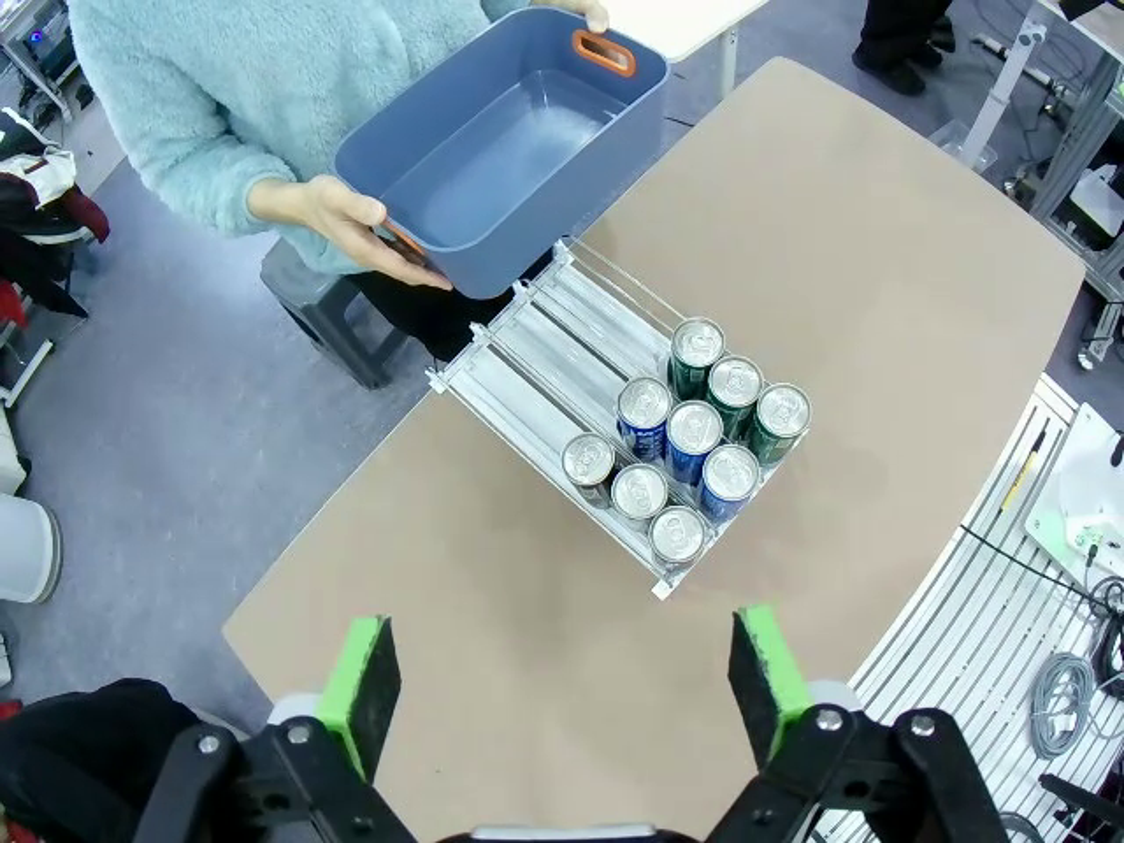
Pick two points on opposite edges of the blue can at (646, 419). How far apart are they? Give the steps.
True size ≈ 4.3 cm
Edges: (619, 415), (666, 423)
Apparent size = √((666 − 619)² + (423 − 415)²) = 48 px
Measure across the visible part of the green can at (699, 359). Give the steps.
True size ≈ 4.3 cm
Edges: (672, 357), (717, 361)
Apparent size = √((717 − 672)² + (361 − 357)²) = 45 px
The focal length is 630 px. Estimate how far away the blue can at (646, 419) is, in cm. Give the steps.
Distance from the camera = focal length × true size ÷ apparent size = 630 × 4.3 ÷ 48 = 56.4 cm
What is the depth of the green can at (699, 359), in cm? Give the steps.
Distance from the camera = focal length × true size ÷ apparent size = 630 × 4.3 ÷ 45 = 60.2 cm
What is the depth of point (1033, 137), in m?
1.748
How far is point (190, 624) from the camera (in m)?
1.608
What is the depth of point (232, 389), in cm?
182.1
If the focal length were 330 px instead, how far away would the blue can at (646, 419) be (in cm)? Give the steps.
Distance from the camera = focal length × true size ÷ apparent size = 330 × 4.3 ÷ 48 = 29.6 cm
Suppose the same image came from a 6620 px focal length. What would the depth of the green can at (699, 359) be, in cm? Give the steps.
Distance from the camera = focal length × true size ÷ apparent size = 6620 × 4.3 ÷ 45 = 632.6 cm
